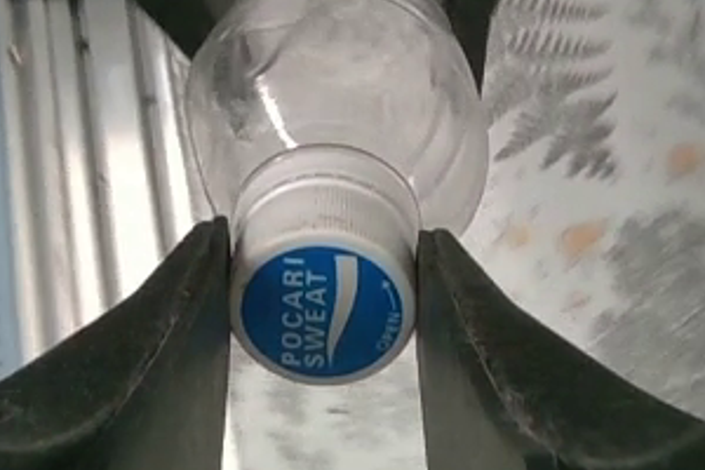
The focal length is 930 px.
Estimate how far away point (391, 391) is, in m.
0.081
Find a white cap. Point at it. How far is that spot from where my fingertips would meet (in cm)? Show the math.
Where the fingertips would meet: pixel (327, 244), depth ≈ 14.9 cm
White cap: pixel (325, 212), depth ≈ 13.7 cm
Ahead = object depth - fingertip depth = 13.7 - 14.9 = -1.2 cm
Right of the fingertips ≈ 0.0 cm
Down from the fingertips ≈ -0.6 cm
Total distance = sqrt(ahead^2 + right^2 + down^2) = sqrt((-1.2)^2 + 0.0^2 + (-0.6)^2) = 1.3 cm
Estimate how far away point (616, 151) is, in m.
0.410
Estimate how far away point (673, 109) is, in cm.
41.2
